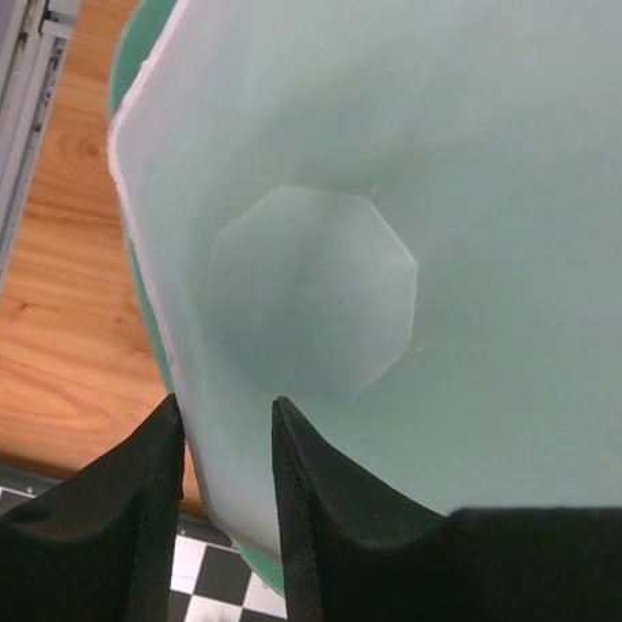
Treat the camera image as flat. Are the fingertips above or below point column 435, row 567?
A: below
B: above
B
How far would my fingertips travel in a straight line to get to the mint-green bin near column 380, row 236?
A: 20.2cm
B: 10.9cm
A
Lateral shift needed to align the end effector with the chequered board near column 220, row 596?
Left by 0.6cm.
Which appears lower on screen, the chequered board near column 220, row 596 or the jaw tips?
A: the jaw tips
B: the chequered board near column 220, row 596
B
